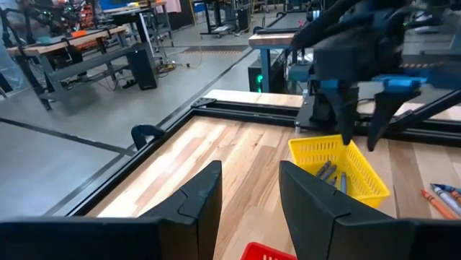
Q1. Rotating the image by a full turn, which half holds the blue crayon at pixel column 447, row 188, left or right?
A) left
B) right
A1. B

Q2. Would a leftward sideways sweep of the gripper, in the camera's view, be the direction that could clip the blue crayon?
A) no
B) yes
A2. A

